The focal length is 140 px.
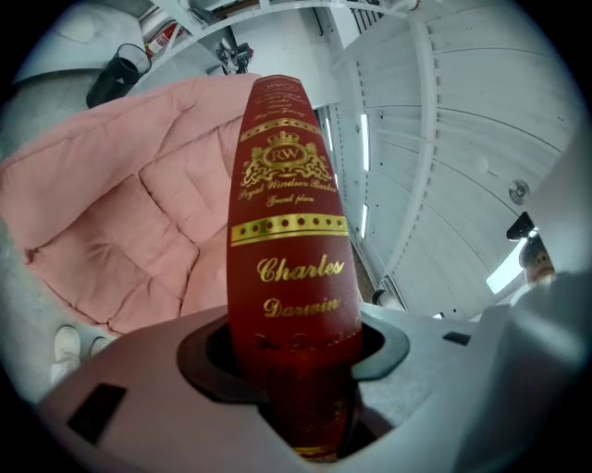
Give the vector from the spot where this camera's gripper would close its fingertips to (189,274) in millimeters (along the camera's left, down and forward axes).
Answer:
(382, 93, 305)

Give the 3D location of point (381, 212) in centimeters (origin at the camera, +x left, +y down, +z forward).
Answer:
(-228.0, -57.1, 332.4)

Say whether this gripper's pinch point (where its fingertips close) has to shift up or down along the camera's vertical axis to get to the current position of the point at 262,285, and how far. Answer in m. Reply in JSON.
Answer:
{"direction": "up", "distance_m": 0.029}

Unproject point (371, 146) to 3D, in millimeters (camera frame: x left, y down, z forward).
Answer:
(-1849, -2118, 2818)

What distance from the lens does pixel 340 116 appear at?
3546 mm

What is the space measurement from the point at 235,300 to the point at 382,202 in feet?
12.863

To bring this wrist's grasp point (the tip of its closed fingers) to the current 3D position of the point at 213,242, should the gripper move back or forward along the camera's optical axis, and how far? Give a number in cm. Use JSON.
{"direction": "forward", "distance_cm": 39.5}

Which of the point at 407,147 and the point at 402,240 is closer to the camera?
the point at 407,147

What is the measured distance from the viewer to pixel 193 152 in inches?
14.41

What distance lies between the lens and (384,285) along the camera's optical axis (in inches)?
136.30

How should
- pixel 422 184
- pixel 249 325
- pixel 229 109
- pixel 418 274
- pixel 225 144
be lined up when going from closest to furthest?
pixel 249 325
pixel 229 109
pixel 225 144
pixel 422 184
pixel 418 274

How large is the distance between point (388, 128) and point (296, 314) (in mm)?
3367

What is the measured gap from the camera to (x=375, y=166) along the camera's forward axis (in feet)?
9.839

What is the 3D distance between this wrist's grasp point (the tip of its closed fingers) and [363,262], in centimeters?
502.3

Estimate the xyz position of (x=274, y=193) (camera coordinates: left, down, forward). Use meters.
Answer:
(0.011, -0.021, 0.072)

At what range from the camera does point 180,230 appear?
17.44 inches

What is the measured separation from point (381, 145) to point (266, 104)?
139.30 inches

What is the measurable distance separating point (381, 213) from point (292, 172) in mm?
4025

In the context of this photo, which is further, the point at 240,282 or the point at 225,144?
the point at 225,144

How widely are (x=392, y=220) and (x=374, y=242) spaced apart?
1.401 meters

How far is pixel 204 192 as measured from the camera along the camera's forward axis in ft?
1.521

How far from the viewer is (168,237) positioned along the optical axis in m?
0.388

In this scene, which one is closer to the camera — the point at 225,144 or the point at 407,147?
the point at 225,144

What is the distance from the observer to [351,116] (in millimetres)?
2989

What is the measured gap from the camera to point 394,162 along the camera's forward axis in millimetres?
2271

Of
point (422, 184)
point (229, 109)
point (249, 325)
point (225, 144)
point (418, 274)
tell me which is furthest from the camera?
point (418, 274)

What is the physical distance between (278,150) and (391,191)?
3.486m
